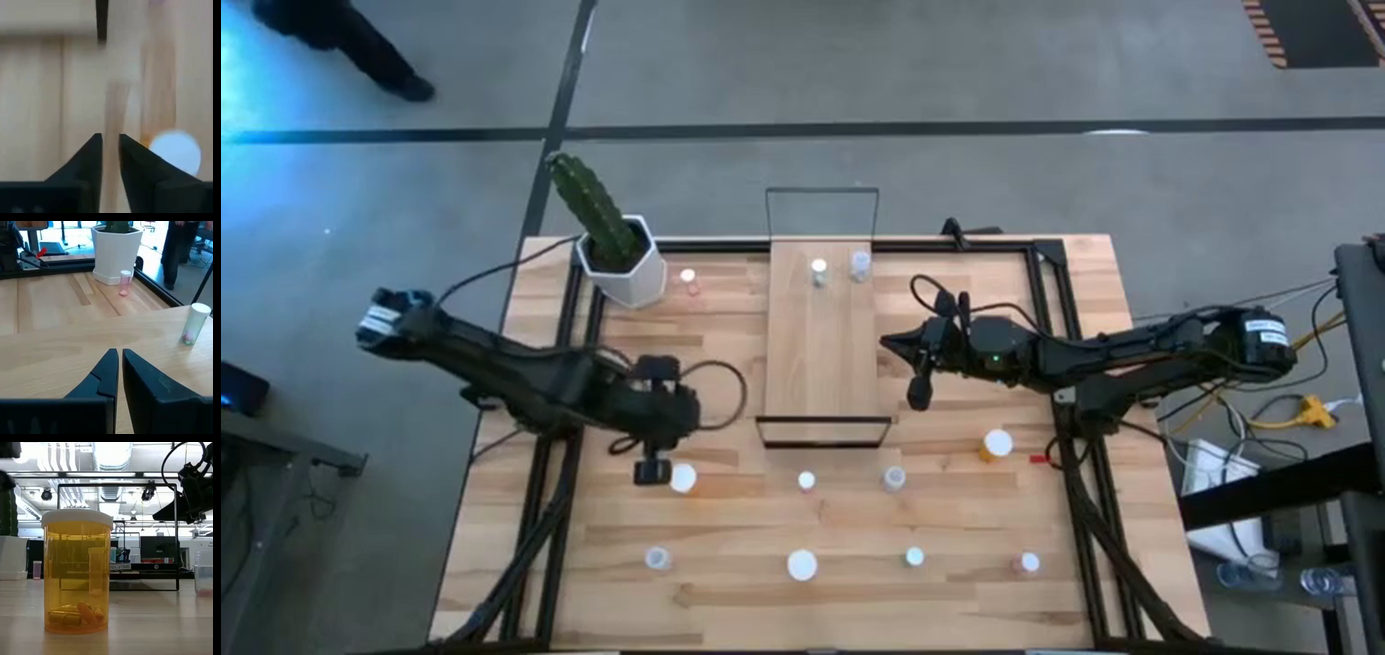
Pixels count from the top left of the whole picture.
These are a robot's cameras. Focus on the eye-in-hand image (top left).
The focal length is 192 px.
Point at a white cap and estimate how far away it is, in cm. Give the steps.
Location: (175, 151)
Endpoints: (157, 135), (201, 161)
Apparent size = √((201 - 157)² + (161 - 135)²) = 51 px
Actual size ≈ 4.4 cm
Distance from the camera = focal length × actual size / apparent size = 192 × 4.4 / 51 = 16.6 cm
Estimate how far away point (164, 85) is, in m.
0.238
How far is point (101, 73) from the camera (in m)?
0.244
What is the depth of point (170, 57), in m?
0.240
